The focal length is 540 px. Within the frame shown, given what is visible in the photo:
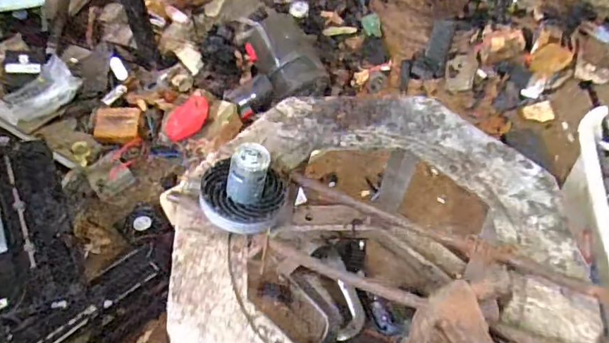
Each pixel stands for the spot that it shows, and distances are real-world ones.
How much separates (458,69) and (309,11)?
1.088 feet

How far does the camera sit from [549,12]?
1.173 meters

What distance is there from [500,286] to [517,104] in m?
0.645

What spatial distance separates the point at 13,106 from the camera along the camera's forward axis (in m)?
1.026

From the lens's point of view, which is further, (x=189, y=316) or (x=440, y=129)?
(x=440, y=129)

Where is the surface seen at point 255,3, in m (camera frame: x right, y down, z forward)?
(-0.113, -0.381, 1.261)

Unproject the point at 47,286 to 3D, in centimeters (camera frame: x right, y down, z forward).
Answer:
(-38.2, 17.1, 77.8)

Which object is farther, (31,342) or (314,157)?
(314,157)

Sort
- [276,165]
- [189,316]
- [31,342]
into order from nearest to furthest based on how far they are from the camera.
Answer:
[189,316]
[276,165]
[31,342]

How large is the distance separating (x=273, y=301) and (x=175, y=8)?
2.218 ft

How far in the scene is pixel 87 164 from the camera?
97.1 centimetres

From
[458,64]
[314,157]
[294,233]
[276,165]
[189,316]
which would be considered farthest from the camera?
[458,64]

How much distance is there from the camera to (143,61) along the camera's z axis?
1089 millimetres

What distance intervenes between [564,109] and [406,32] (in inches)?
13.30

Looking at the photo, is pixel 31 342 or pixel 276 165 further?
pixel 31 342

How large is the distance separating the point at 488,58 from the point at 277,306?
642 millimetres

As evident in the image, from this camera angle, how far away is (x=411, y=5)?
1.176m

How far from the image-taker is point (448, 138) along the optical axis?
613 mm

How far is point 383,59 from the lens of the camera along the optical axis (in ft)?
3.699

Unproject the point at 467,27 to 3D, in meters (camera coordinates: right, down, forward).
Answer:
(0.332, -0.292, 1.156)

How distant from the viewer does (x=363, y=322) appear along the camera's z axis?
83.1 cm

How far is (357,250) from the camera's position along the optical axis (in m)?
0.923

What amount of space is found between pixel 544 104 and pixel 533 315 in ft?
2.138
